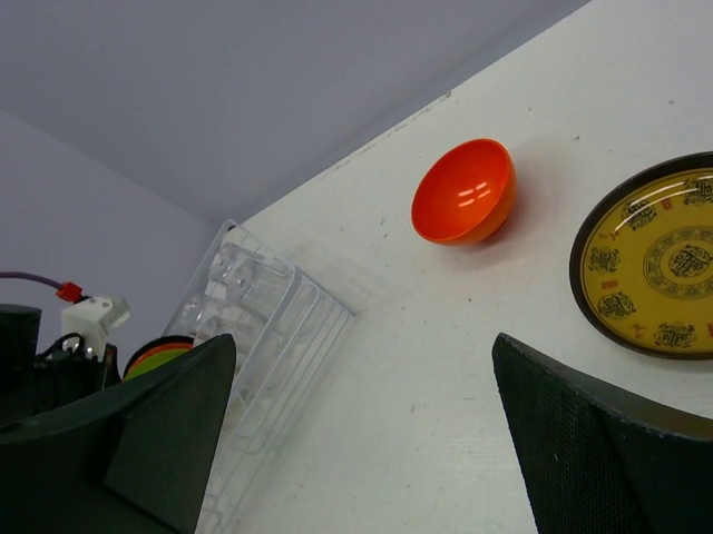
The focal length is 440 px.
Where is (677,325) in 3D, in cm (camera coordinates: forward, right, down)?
(28.0, 20.2, 3.3)

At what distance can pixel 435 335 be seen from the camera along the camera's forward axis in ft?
1.427

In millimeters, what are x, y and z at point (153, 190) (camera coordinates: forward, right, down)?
(972, -474, -186)

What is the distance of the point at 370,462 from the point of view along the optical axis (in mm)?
427

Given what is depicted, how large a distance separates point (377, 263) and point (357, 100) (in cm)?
28.2

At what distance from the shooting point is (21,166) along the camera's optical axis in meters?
0.807

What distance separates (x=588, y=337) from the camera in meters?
0.325

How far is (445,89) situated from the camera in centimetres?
61.9

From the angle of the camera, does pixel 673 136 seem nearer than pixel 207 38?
Yes

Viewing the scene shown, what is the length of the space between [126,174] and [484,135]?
0.777 metres

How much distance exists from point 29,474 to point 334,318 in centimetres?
51.3

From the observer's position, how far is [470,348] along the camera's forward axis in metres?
0.398

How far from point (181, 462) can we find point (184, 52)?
681 mm

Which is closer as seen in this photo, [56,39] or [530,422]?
[530,422]

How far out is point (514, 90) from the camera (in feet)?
1.642

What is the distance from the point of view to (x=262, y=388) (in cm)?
61.1

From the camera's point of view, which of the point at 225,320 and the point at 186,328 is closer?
the point at 225,320

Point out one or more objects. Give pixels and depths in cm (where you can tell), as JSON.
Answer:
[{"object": "yellow plate", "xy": [657, 261], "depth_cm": 30.6}, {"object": "rack", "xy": [262, 335]}, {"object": "bowl", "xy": [467, 193], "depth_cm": 44.6}]
